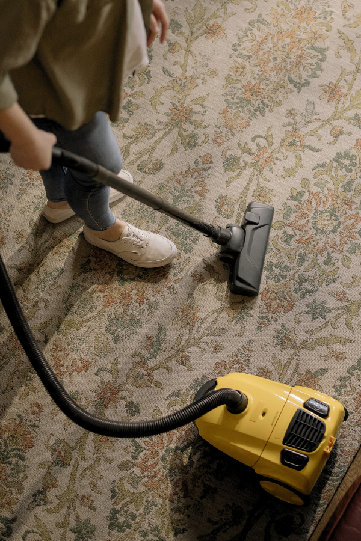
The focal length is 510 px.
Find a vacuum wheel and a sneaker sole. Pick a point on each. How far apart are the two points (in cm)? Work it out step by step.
Vacuum wheel: at (284, 492), depth ≈ 119.2 cm
Sneaker sole: at (131, 261), depth ≈ 142.4 cm
Offset across the image ≈ 66.8 cm
Depth offset = 142.4 − 119.2 = 23.2 cm
Straight-line distance = √(offset across the image² + depth offset²) = √(66.8² + 23.2²) = 70.7 cm
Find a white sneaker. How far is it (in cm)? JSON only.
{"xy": [137, 246], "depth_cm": 139.0}
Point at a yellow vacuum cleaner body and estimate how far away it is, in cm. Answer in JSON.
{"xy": [275, 433], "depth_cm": 114.8}
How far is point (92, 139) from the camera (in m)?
0.950
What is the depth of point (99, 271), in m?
1.454
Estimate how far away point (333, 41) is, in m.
1.628
